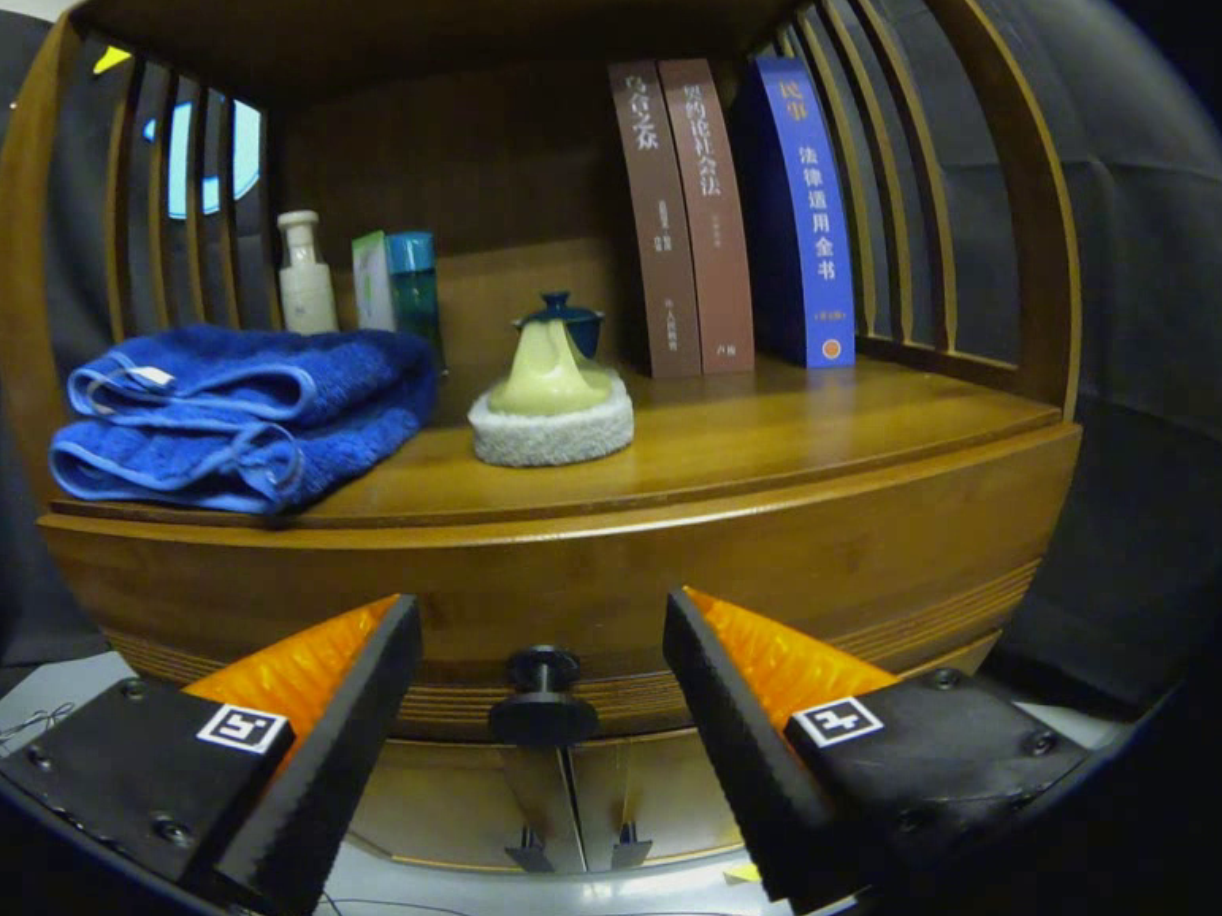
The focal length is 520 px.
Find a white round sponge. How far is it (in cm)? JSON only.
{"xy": [519, 438], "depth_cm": 20.4}
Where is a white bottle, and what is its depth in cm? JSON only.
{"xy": [308, 276], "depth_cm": 38.1}
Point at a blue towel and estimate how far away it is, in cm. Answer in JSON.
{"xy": [236, 419], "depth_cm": 18.3}
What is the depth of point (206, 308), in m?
0.351
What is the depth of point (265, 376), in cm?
19.6
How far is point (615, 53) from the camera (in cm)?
42.1
